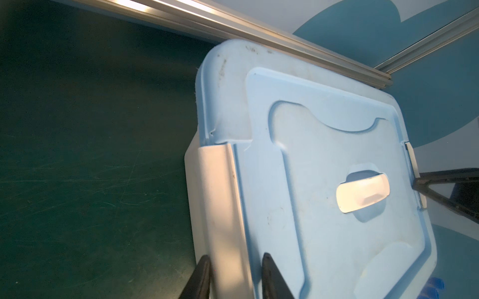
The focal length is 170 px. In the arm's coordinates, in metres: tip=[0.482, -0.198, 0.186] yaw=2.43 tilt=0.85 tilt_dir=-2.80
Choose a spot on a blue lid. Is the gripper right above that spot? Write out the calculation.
Blue lid: pixel (313, 130)
Where the gripper would land: (235, 255)
Gap right in the picture: about 0.074 m
Gap up in the picture: about 0.083 m
Picture right, in the arm's axes = (cos(yaw), sin(yaw)) = (cos(2.43), sin(2.43)) = (-0.757, 0.653)
Picture up, in the arm's axes = (-sin(yaw), cos(yaw)) = (-0.653, -0.757)
Move = gap right * picture right + gap up * picture up = 0.074 * (-0.757, 0.653) + 0.083 * (-0.653, -0.757) = (-0.110, -0.015) m
Target = tip + move = (0.482, -0.198) + (-0.110, -0.015) = (0.372, -0.213) m
Distance to move = sqrt((-0.110)^2 + (-0.015)^2) = 0.111 m
Lined up (within 0.02 m)? 0.111 >= 0.02, so no
